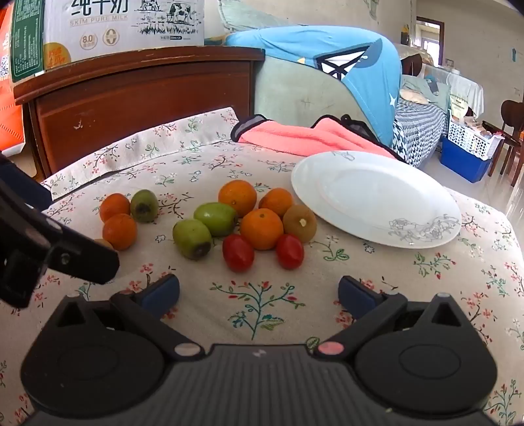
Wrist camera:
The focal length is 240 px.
<question>teleop here, will one of the tomatoes fit between the pads at 0.01 m open?</question>
<answer>nope</answer>
<question>Need depth of the plate from the camera. In meters, please.</question>
<answer>around 0.270 m</answer>
<question>How far back from the lens is the tomatoes (meters)?</question>
<answer>around 0.161 m</answer>
